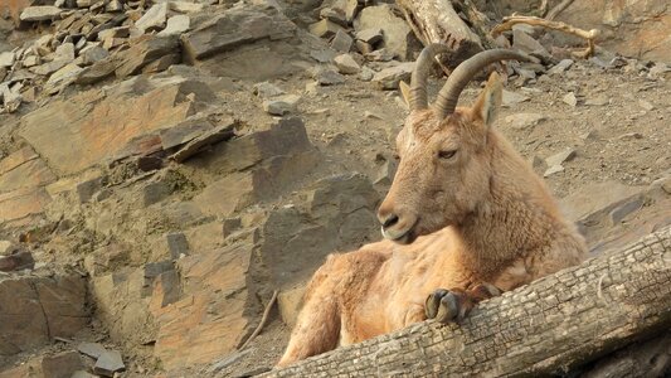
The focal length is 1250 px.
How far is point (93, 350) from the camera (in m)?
13.516
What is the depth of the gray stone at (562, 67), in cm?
1868.8
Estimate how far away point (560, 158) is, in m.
15.305
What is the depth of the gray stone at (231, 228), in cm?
1396.1
